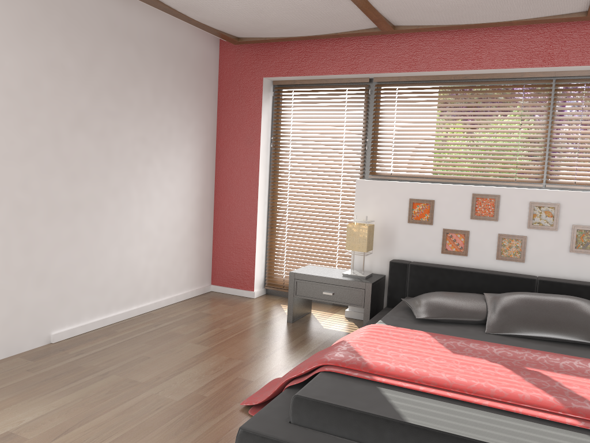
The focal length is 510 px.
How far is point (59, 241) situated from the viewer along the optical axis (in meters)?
3.46

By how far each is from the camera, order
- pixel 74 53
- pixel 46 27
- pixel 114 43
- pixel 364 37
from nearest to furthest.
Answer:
pixel 46 27 < pixel 74 53 < pixel 114 43 < pixel 364 37

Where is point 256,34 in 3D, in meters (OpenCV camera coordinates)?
(-0.32, -1.56, 4.26)

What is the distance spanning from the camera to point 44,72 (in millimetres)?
3248

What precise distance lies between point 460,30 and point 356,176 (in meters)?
1.46

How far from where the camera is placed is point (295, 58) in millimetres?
4626

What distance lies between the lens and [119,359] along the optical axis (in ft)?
10.6

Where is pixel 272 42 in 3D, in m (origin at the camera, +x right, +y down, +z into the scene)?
(-0.20, -1.65, 4.72)

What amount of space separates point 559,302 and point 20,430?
303cm

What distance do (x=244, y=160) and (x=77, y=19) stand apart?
6.34ft

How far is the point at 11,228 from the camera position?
10.3ft

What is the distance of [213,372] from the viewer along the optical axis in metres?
3.10

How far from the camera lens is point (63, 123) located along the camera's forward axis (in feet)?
11.2

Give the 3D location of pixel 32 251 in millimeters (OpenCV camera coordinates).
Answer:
(-1686, 194, 3282)

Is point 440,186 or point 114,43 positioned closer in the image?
point 114,43

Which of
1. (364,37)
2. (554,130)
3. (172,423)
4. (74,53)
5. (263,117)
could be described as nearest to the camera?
(172,423)

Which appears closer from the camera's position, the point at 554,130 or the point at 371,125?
the point at 554,130

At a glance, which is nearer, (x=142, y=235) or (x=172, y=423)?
(x=172, y=423)

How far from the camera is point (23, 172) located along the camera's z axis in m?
3.18

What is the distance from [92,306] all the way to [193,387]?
132 cm

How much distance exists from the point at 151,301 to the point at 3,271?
1.43m

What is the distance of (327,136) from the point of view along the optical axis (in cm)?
474

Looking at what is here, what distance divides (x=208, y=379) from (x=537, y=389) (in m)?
1.76
